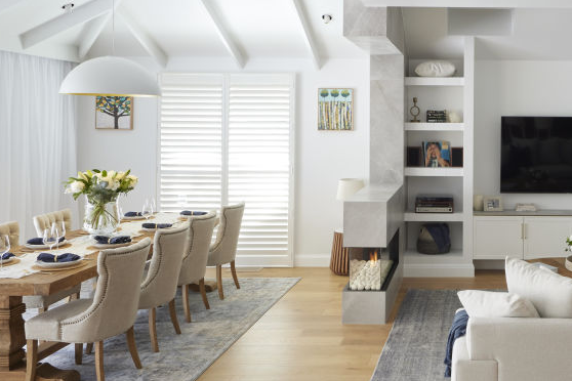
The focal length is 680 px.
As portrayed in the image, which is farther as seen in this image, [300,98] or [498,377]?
[300,98]

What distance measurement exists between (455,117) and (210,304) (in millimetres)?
3238

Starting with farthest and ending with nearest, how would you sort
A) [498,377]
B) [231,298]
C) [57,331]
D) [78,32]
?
[78,32] > [231,298] > [57,331] > [498,377]

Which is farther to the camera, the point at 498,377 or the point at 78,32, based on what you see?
the point at 78,32

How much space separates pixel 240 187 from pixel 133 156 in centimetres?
135

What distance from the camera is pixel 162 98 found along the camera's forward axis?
8.17 m

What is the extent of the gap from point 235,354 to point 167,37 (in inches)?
165

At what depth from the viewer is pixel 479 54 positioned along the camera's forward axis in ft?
24.2

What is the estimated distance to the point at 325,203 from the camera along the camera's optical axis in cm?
795

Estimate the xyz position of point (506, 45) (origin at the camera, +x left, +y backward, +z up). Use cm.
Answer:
(-240, -712, 158)

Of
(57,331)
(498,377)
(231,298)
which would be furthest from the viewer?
(231,298)

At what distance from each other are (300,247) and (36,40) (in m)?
3.55

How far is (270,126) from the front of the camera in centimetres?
798

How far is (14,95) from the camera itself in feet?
23.8

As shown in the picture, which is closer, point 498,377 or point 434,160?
point 498,377

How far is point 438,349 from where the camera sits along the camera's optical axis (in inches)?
189

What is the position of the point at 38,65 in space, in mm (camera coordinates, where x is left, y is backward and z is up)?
(2598, -7616, 1342)

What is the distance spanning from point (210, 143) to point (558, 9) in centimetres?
414

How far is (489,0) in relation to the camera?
5110 mm

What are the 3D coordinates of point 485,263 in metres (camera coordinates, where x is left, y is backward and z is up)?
(-2.26, -7.55, -0.84)

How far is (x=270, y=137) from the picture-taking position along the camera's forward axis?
26.2 ft

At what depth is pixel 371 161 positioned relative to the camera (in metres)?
7.00

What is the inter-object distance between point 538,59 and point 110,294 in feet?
17.7
